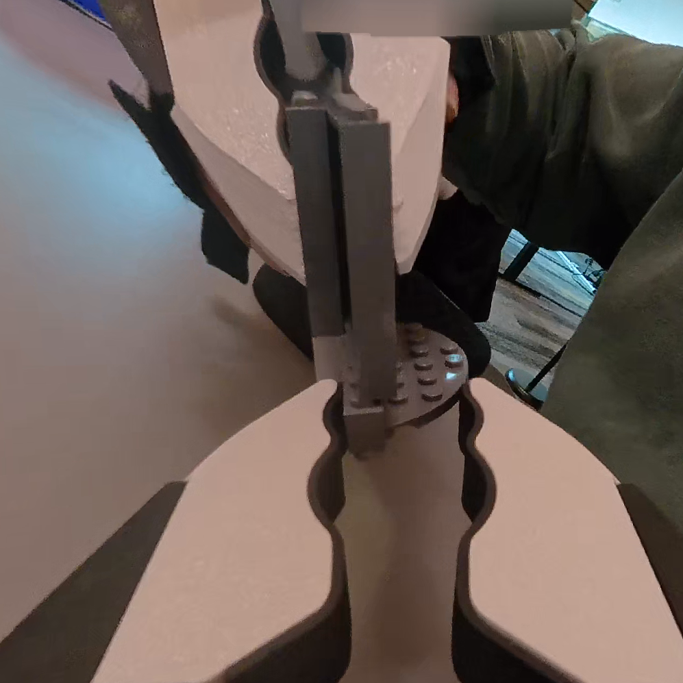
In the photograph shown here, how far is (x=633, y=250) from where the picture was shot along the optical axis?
319mm

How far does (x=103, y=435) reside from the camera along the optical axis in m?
0.206

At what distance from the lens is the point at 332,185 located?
4.36 inches

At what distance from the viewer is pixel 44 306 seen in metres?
0.246

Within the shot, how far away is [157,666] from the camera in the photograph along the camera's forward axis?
6.2 centimetres

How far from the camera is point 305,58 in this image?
0.190 meters

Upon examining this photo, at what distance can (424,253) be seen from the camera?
3.549 feet
